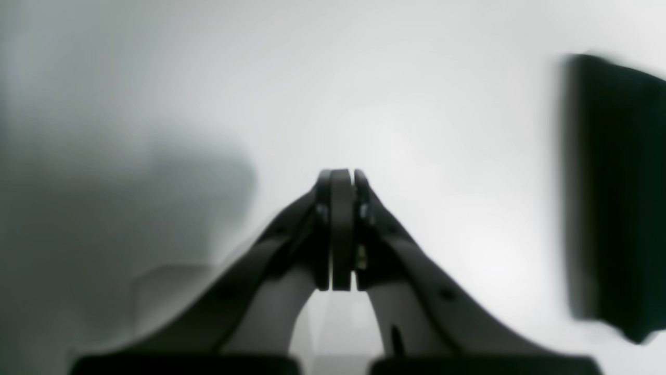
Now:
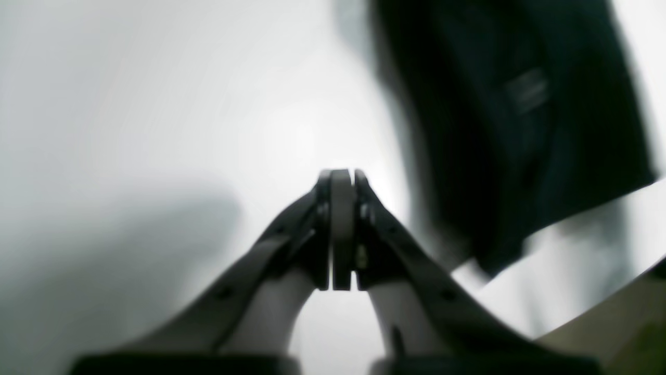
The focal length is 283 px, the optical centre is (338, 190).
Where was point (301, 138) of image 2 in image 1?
[526, 190]
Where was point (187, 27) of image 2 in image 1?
[459, 67]
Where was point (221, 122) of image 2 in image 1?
[463, 157]
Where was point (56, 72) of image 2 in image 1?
[356, 85]
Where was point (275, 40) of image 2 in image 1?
[529, 93]
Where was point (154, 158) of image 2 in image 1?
[406, 172]
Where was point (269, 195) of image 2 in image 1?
[485, 231]
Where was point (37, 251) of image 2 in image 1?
hidden
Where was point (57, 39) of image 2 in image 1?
[362, 58]
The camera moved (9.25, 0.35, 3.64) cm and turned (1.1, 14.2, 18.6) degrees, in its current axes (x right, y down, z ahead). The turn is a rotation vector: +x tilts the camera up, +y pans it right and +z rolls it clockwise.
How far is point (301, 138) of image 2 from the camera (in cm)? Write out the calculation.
In image 1: (526, 190)
Lens distortion: small
Corrected for the turn = (526, 190) rotated by (-1.1, -14.2, -18.6) degrees = (431, 153)
Parallax in x = 431 - 301 = 130 px
Pixels from centre = 431 - 338 = 93 px
Depth = (focal length · move right - pixels from centre · move ahead) / parallax = (283 · 9.25 - 93 · 3.64) / 130 = (2617.75 - 338.52) / 130 = 2279.23 / 130 = 17.5 cm
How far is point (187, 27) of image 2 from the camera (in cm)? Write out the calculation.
In image 1: (459, 67)
Lens distortion: small
Corrected for the turn = (459, 67) rotated by (-1.1, -14.2, -18.6) degrees = (342, 60)
Parallax in x = 342 - 187 = 155 px
Pixels from centre = 342 - 338 = 4 px
Depth = (focal length · move right - pixels from centre · move ahead) / parallax = (283 · 9.25 - 4 · 3.64) / 155 = (2617.75 - 14.56) / 155 = 2603.19 / 155 = 16.8 cm
